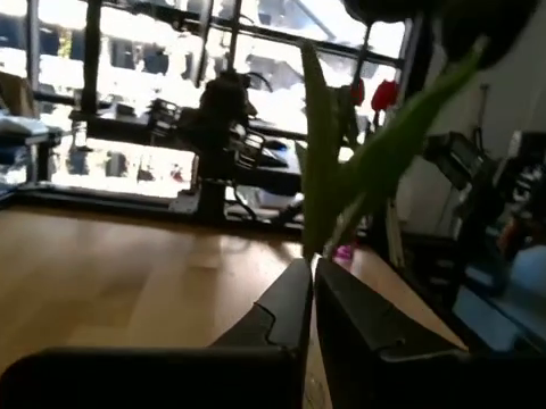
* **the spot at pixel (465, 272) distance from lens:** 83.7 cm.
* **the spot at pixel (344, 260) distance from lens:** 69.6 cm.
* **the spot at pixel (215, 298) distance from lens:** 48.2 cm.
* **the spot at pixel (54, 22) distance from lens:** 298.9 cm.
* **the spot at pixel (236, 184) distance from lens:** 75.8 cm.
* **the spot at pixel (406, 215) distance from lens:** 335.3 cm.
